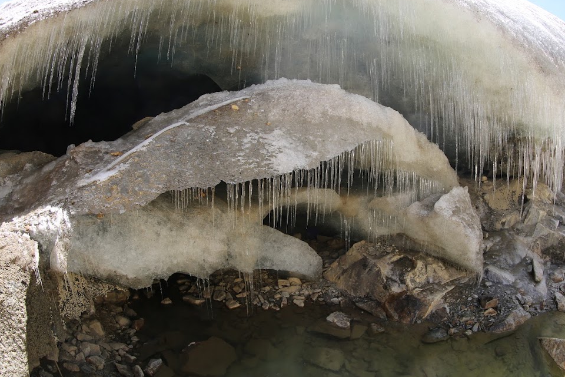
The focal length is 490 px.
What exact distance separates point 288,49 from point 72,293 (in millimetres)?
2906

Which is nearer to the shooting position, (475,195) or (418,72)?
(418,72)

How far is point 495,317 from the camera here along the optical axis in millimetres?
4567

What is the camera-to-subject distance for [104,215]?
4073mm

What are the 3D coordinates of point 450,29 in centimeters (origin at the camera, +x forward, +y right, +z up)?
(415, 144, 137)

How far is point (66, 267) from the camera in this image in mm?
3515

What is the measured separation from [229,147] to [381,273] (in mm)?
2045

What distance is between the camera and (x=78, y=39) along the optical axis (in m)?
3.94

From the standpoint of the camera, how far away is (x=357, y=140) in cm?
413

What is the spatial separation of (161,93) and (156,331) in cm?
251

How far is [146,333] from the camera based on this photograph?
4.40 metres

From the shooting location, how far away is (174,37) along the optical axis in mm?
4505

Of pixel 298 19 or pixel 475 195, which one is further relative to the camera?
pixel 475 195

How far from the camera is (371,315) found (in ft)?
15.4

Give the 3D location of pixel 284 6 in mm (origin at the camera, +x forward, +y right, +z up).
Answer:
(4205, 21, 1546)

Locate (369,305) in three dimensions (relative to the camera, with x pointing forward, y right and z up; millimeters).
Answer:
(4757, 847, -1138)

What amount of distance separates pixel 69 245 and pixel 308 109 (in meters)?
2.11

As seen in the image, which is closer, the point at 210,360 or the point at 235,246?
the point at 210,360

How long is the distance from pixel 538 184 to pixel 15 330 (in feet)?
17.2

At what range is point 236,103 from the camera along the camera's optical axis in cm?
404

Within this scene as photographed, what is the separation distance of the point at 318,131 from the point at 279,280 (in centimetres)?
182
